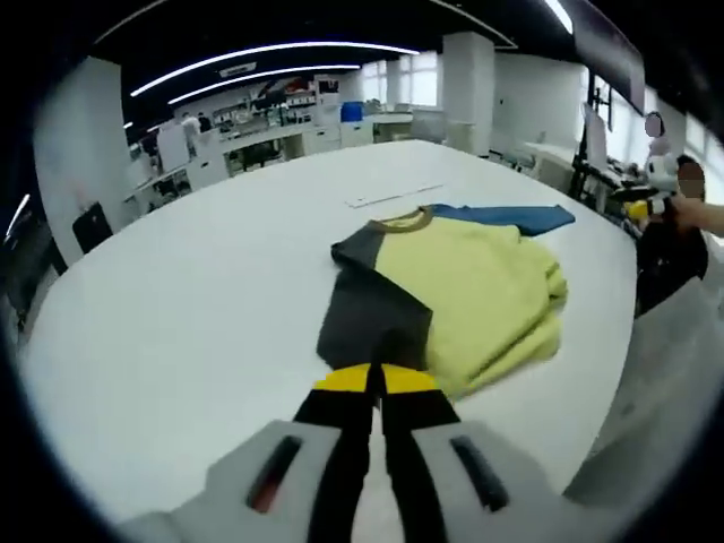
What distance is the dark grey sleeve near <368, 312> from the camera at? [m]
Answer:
about 0.270 m
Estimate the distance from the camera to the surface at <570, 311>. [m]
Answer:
about 0.261 m
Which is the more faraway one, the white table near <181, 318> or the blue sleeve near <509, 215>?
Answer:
the blue sleeve
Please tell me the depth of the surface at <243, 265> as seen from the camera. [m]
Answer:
about 0.368 m
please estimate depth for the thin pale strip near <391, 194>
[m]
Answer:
about 0.566 m
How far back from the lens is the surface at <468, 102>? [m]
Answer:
about 3.310 m
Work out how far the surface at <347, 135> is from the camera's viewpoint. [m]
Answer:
about 2.219 m
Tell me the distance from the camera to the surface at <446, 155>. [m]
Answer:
about 0.912 m
